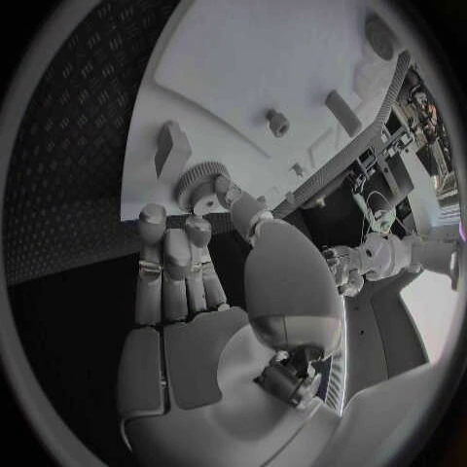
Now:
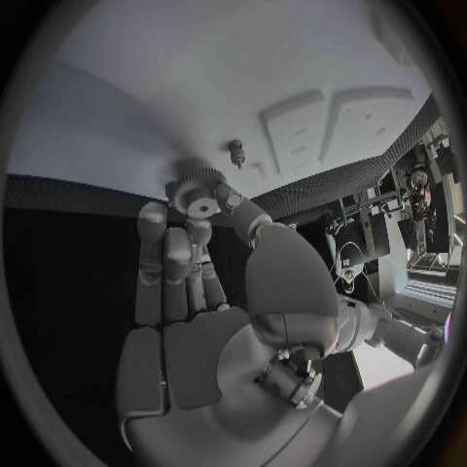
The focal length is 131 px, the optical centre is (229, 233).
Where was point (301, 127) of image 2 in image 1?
[324, 145]
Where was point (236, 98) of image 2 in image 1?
[300, 148]
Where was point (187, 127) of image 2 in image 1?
[279, 166]
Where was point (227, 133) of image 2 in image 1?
[293, 162]
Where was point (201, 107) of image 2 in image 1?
[288, 156]
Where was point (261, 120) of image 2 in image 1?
[308, 150]
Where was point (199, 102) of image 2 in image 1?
[288, 154]
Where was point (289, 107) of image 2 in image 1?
[320, 141]
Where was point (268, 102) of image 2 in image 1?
[311, 143]
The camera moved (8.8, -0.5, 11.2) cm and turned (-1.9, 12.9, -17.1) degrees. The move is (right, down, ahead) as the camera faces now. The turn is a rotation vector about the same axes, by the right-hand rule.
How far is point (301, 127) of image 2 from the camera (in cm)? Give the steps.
Match in image 1: (324, 145)
Lens distortion: too large to triangulate
Depth ≈ 9.1 cm
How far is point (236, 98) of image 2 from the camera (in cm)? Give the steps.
Match in image 1: (300, 148)
Lens distortion: too large to triangulate
Depth ≈ 6.9 cm
